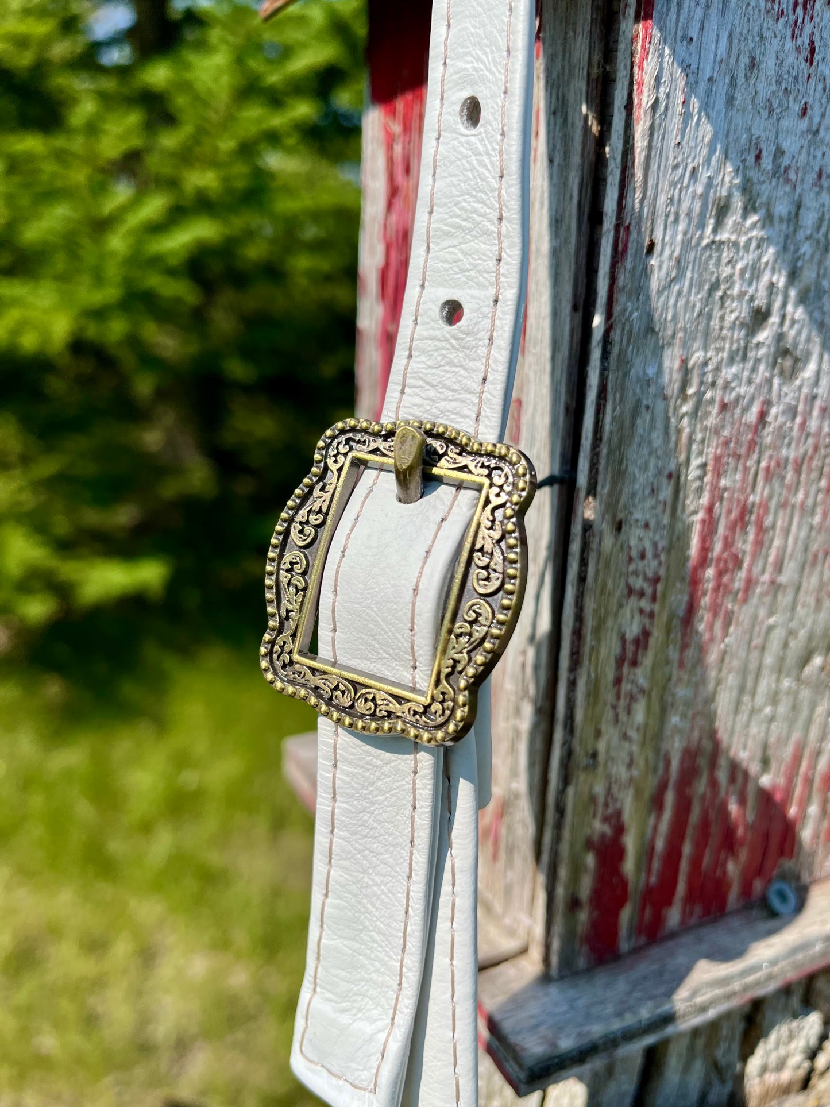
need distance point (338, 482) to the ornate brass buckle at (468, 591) 3 cm
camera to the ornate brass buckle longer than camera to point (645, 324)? Nope
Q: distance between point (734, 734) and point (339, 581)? 11 cm
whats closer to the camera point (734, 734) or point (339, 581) Point (339, 581)
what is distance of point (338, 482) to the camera 20 cm
